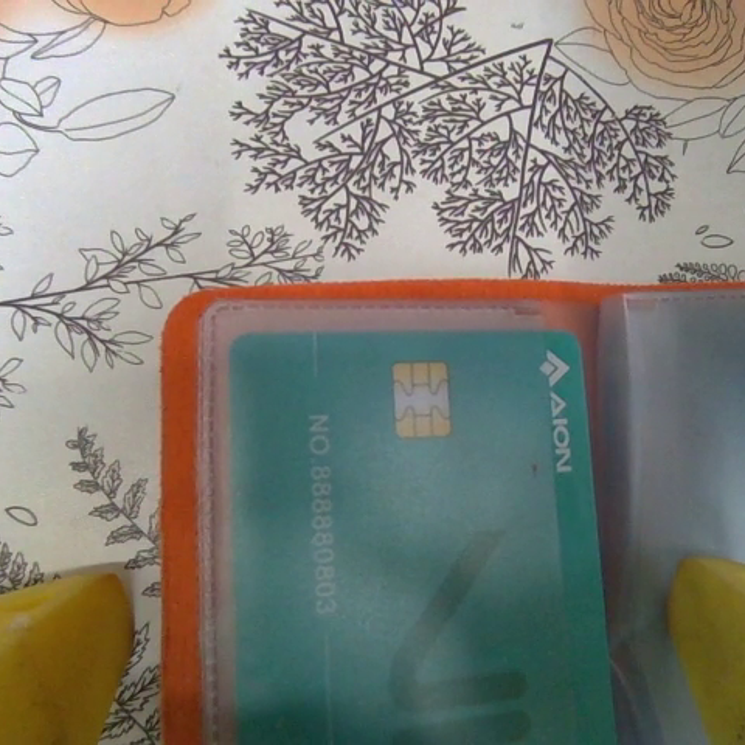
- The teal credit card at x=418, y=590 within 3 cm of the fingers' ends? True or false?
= True
